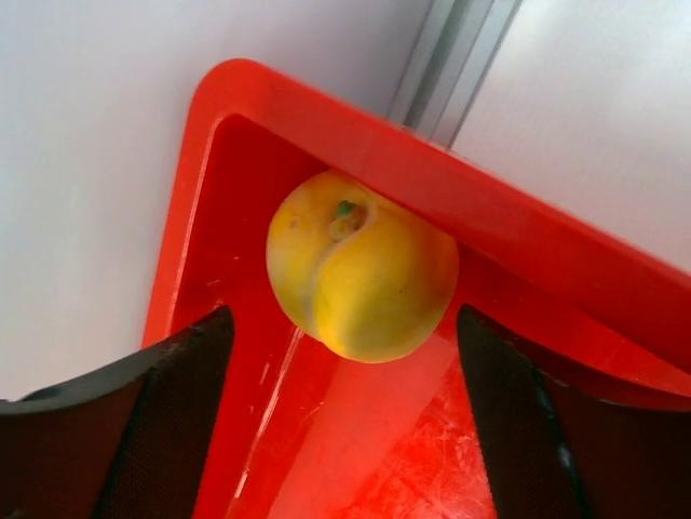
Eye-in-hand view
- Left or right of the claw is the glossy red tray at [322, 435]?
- Left.
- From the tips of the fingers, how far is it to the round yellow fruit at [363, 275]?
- 3.2 cm.
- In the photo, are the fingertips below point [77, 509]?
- No.
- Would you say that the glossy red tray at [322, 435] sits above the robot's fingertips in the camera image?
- No.
